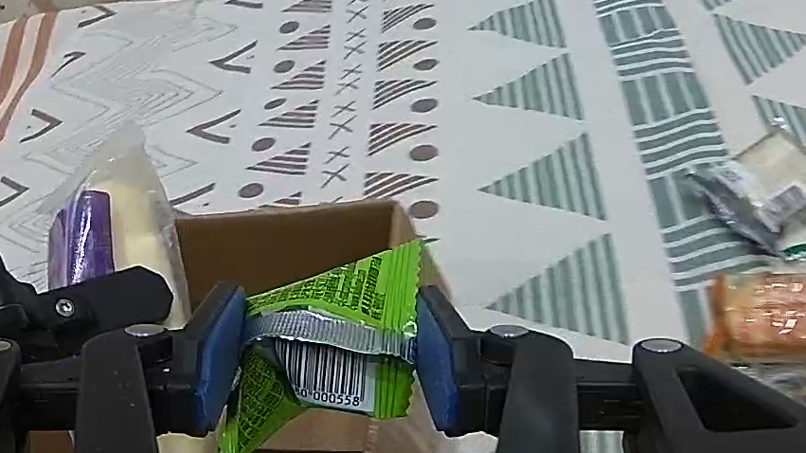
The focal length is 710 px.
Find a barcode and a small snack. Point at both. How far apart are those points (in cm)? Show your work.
Barcode: at (321, 374), depth ≈ 12.7 cm
Small snack: at (759, 190), depth ≈ 32.0 cm
Offset in the image plane ≈ 22.7 cm
Depth offset = 32.0 − 12.7 = 19.3 cm
Total distance = √(offset in the image plane² + depth offset²) = √(22.7² + 19.3²) = 29.8 cm
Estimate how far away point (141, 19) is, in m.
0.691
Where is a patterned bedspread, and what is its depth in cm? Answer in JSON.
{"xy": [532, 97], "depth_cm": 46.3}
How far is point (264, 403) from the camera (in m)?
0.129
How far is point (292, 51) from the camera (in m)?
0.592
